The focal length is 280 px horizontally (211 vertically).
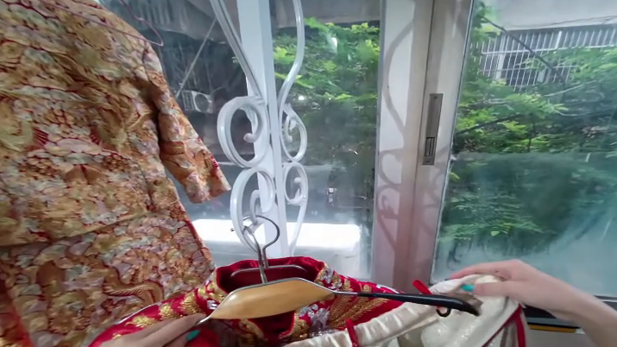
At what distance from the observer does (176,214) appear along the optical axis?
1.995 feet

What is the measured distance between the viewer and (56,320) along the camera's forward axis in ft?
1.333

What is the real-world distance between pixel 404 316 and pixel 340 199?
0.421 meters

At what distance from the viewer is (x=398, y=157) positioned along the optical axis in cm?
60.7

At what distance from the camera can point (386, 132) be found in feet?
2.001

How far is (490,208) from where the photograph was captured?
7.210 ft

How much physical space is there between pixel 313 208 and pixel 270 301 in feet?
1.509

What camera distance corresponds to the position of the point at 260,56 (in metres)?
0.348

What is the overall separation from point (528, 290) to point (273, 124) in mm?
375

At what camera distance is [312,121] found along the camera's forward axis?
3.633 m

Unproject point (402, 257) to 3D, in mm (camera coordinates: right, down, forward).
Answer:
(239, 284, 648)

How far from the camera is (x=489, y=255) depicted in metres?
0.616

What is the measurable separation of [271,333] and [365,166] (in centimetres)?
48.2

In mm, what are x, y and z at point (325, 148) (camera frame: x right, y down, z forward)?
(289, -487, 4495)

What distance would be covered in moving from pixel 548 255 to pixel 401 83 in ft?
2.108

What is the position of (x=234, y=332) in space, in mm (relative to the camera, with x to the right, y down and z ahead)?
(-91, 253, 303)

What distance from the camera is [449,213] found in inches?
87.89

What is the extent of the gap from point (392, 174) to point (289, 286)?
43.3 centimetres
